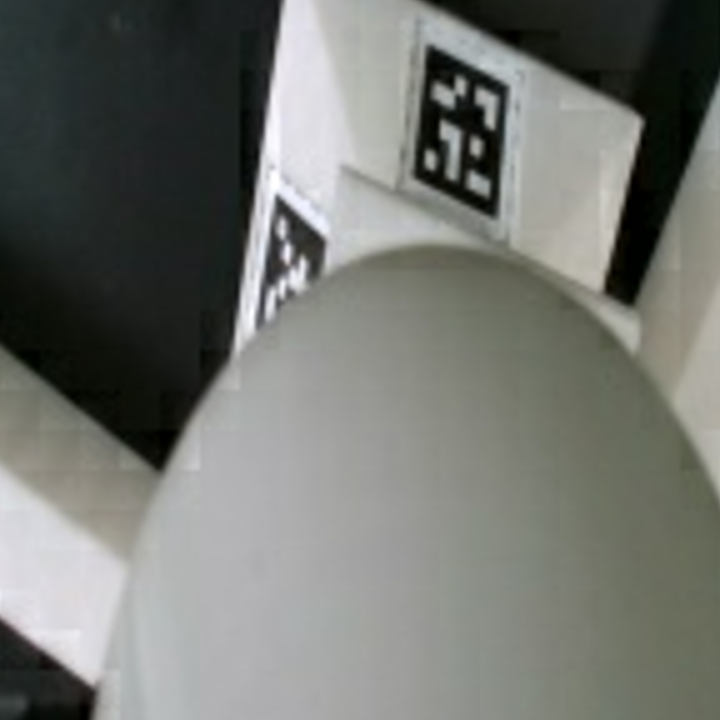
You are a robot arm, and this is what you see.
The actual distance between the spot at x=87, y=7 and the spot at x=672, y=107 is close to 5.6 inches.
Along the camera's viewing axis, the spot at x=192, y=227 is 7.7 inches out.
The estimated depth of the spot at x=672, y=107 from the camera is 7.6 inches.
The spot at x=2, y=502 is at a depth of 6.9 inches.
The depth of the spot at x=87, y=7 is 7.3 inches.
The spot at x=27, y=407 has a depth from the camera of 7.5 inches.
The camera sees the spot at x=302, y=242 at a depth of 7.0 inches.
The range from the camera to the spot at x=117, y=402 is 8.1 inches.
